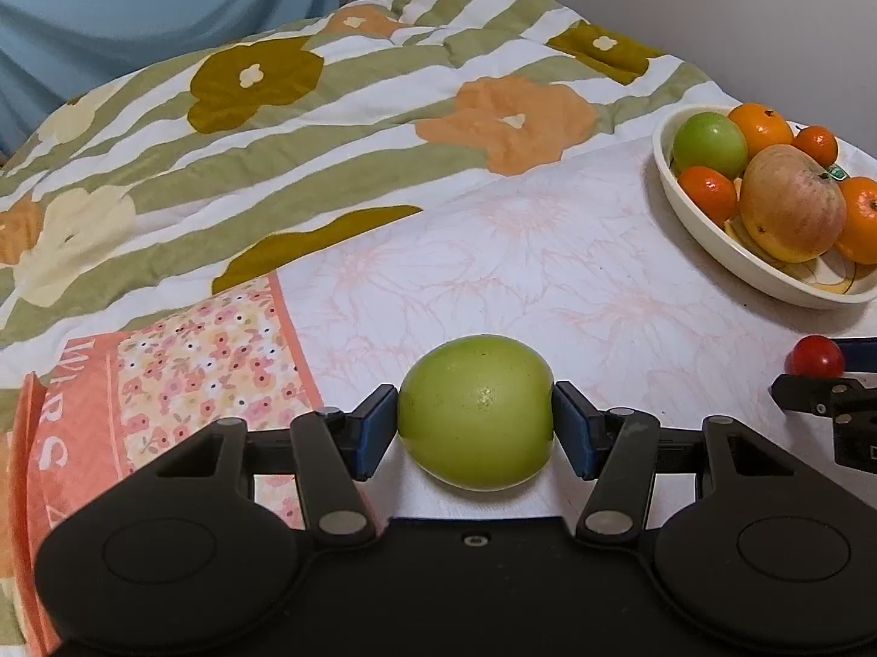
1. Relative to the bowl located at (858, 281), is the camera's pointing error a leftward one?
yes
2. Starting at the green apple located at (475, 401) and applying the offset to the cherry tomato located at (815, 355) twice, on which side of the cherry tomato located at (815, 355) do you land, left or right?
right
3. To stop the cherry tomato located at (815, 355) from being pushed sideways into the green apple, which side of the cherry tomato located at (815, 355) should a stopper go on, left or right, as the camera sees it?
left
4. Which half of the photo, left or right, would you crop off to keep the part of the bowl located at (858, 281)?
left
